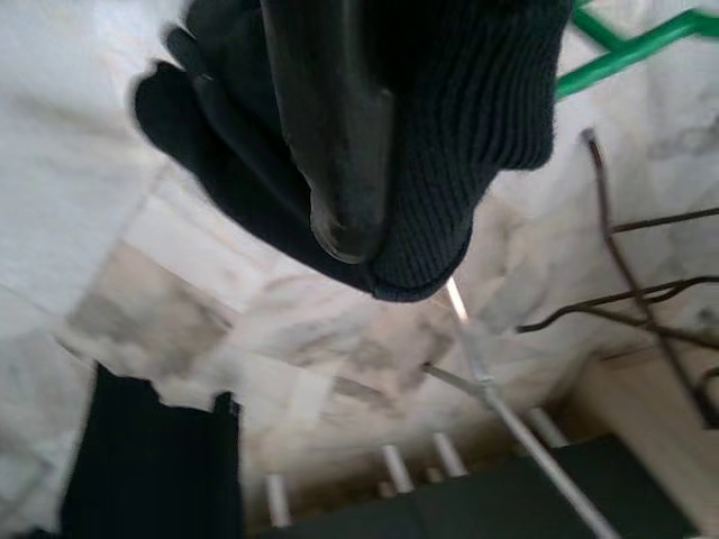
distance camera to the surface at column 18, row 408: 38.5 in
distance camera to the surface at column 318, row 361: 45.6 in
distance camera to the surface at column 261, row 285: 38.2 in
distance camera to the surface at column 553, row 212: 43.3 in
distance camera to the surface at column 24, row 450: 41.4 in
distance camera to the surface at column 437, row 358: 51.1 in
